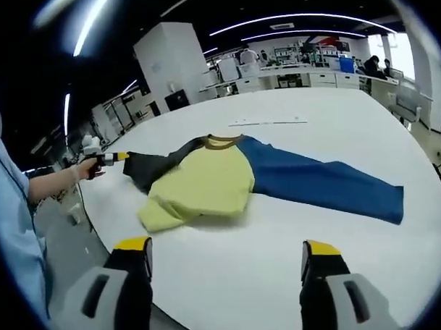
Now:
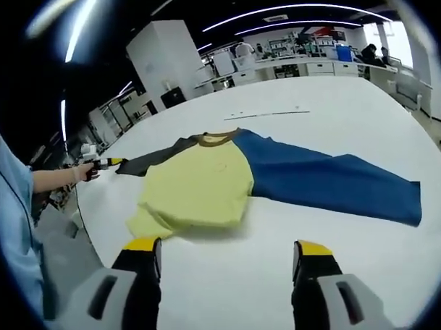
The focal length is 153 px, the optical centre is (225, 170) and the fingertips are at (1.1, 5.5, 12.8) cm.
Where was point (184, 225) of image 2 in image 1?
[193, 214]
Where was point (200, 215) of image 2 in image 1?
[209, 205]
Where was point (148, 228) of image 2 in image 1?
[159, 219]
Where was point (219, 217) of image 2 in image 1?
[226, 207]
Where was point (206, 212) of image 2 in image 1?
[214, 203]
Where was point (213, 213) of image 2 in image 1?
[221, 204]
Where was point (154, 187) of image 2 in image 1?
[164, 182]
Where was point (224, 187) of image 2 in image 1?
[228, 184]
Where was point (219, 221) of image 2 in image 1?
[226, 210]
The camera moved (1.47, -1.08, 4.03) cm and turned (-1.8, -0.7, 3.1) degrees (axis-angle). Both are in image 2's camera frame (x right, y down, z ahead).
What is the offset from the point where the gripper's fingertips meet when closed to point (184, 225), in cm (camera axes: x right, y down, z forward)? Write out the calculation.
Same point in image 1: (193, 214)
Lens distortion: small
With the camera's turn undone = (193, 214) rotated by (1.8, 0.7, -3.1) degrees = (197, 210)
Shift in y = 210 - 225 = -15 px
Pixels from centre = 210 - 170 = 40 px
Depth = (focal length × move down - pixels from centre × move ahead) / shift = (153 × (-1.08) - 40 × 4.03) / (-15) = (-165.24 - 161.2) / (-15) = -326.44 / (-15) = 21.8 cm
Right of the camera ≈ -6.3 cm
Down from the camera ≈ 8.5 cm
Offset = (right, down, depth) - fingertips = (-6.3, 8.5, 21.8) - (1.1, 5.5, 12.8) = (-7.4, 3.0, 9.0) cm
Between the fingers? no
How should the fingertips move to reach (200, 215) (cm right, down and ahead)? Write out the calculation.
Same point in image 1: (209, 205)
Lens distortion: small
With the camera's turn undone = (209, 205) rotated by (1.8, 0.7, -3.1) degrees = (213, 201)
Shift in y = 201 - 215 = -14 px
Pixels from centre = 201 - 170 = 31 px
Depth = (focal length × move down - pixels from centre × move ahead) / shift = (153 × (-1.08) - 31 × 4.03) / (-14) = (-165.24 - 124.93) / (-14) = -290.17 / (-14) = 20.7 cm
Right of the camera ≈ -3.5 cm
Down from the camera ≈ 6.4 cm
Offset = (right, down, depth) - fingertips = (-3.5, 6.4, 20.7) - (1.1, 5.5, 12.8) = (-4.6, 0.9, 7.9) cm
Between the fingers? no
